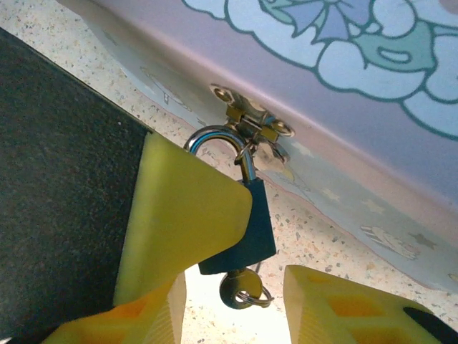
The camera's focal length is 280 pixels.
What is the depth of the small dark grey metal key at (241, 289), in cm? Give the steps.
True size ≈ 1.4 cm
Edges: (220, 289), (262, 289)
Size in pixels = 262 − 220 = 42 px
Depth = focal length × true size / size in pixels = 280 × 1.4 / 42 = 9.3 cm
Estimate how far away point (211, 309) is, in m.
0.170
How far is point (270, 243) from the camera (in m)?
0.089
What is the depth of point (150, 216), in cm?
5.5
